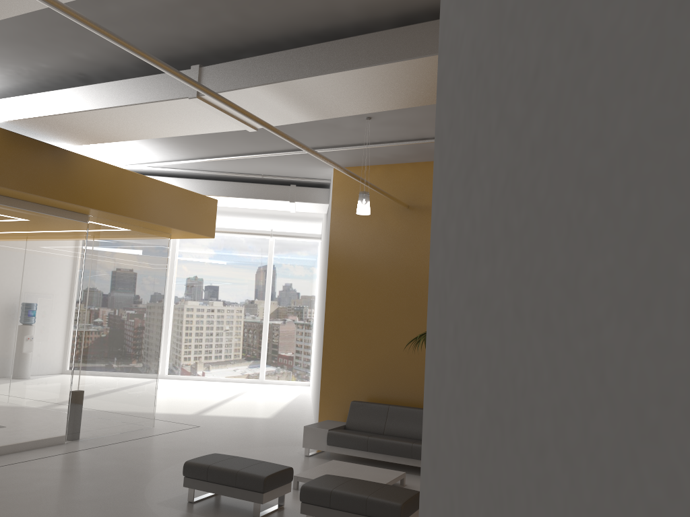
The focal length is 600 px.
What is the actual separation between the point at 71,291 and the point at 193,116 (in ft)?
12.3

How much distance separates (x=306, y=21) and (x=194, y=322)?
44.6 ft

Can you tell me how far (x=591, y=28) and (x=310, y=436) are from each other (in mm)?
8226

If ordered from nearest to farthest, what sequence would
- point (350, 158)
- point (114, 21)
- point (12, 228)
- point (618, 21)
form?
point (618, 21)
point (114, 21)
point (12, 228)
point (350, 158)

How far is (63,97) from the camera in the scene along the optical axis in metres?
6.61

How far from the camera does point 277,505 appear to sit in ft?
20.2

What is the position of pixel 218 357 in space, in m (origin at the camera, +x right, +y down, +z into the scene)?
(-3.70, 2.89, 17.49)

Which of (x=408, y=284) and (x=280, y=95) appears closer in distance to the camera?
(x=280, y=95)

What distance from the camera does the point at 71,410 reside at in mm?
8539

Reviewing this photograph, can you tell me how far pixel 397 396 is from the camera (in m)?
9.09

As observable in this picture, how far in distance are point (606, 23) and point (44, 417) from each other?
8975mm

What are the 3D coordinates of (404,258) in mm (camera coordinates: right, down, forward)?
(929, 5, 9306)

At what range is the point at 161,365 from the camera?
17343mm

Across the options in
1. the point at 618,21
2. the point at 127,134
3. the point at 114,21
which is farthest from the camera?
the point at 127,134

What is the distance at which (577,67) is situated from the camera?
2.82ft

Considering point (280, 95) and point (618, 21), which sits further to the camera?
point (280, 95)

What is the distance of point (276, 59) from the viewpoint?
213 inches

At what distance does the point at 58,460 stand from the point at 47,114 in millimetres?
4243

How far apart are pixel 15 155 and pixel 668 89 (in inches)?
314

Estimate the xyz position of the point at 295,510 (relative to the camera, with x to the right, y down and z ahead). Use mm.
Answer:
(-503, 2565, 6074)

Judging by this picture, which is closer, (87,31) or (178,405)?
(87,31)

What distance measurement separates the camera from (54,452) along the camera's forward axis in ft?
25.9

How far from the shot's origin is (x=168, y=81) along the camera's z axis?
5949mm
